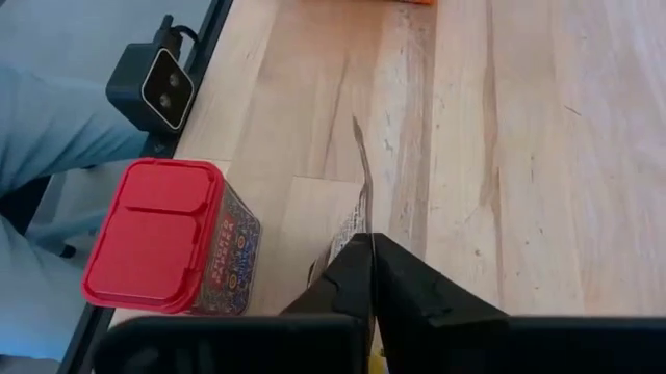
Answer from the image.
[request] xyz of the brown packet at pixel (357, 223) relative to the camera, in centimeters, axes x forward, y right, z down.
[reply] (21.8, 1.5, 2.3)
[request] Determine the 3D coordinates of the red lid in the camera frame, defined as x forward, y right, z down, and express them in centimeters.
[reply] (13.3, -7.5, 3.0)
